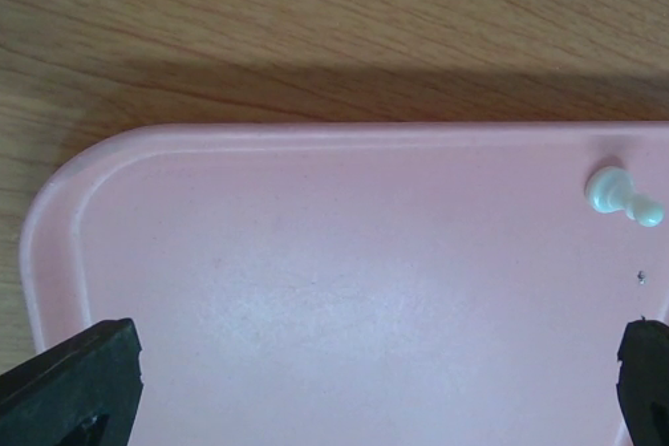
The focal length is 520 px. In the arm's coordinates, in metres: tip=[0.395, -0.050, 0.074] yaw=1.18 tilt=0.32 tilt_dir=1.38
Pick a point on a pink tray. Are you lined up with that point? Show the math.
Pink tray: pixel (368, 303)
Spot straight below the gripper: (316, 215)
Gap right in the image ≈ 0.016 m
Gap up in the image ≈ -0.033 m
Image right, in the arm's axes = (cos(yaw), sin(yaw)) = (cos(1.18), sin(1.18)) = (0.381, 0.925)
Image up, in the arm's axes = (-sin(yaw), cos(yaw)) = (-0.925, 0.381)
Move = gap right × image right + gap up × image up = 0.016 × (0.381, 0.925) + (-0.033) × (-0.925, 0.381) = (0.037, 0.002) m
New position = tip + move = (0.395, -0.050) + (0.037, 0.002) = (0.432, -0.048) m
Length of the move = √(0.037² + 0.002²) = 0.037 m
Lined up (within 0.02 m)? 0.037 ≥ 0.02, so no
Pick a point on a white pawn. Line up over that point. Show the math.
White pawn: pixel (609, 190)
Spot straight below the gripper: (316, 215)
Gap right in the image ≈ 0.095 m
Gap up in the image ≈ -0.002 m
Image right, in the arm's axes = (cos(yaw), sin(yaw)) = (cos(1.18), sin(1.18)) = (0.381, 0.925)
Image up, in the arm's axes = (-sin(yaw), cos(yaw)) = (-0.925, 0.381)
Move = gap right × image right + gap up × image up = 0.095 × (0.381, 0.925) + (-0.002) × (-0.925, 0.381) = (0.038, 0.087) m
New position = tip + move = (0.395, -0.050) + (0.038, 0.087) = (0.433, 0.037) m
Length of the move = √(0.038² + 0.087²) = 0.095 m
Lined up before the move (within 0.02 m)? 0.095 ≥ 0.02, so no
